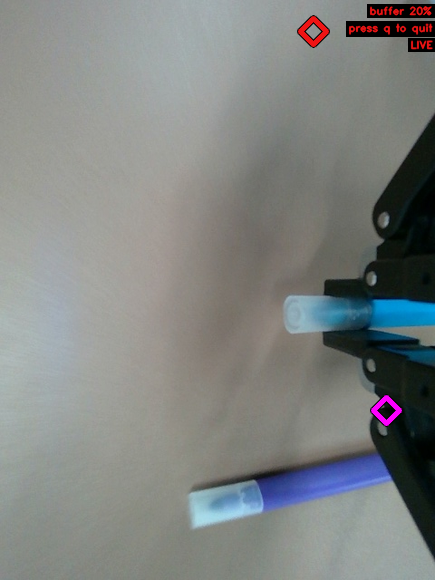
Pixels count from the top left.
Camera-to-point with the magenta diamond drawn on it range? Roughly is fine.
11 centimeters.
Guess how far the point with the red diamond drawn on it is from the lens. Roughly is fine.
20 centimeters.
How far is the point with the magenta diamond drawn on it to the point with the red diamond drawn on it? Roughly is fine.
21 centimeters.
